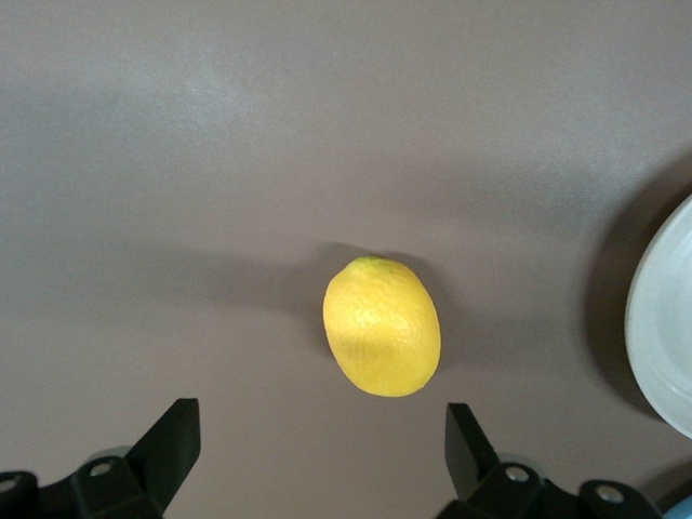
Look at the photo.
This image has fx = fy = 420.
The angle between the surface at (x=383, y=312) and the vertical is 68 deg.
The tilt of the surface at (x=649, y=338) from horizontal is 22 deg.
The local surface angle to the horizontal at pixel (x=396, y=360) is 10 deg.
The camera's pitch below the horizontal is 75 deg.
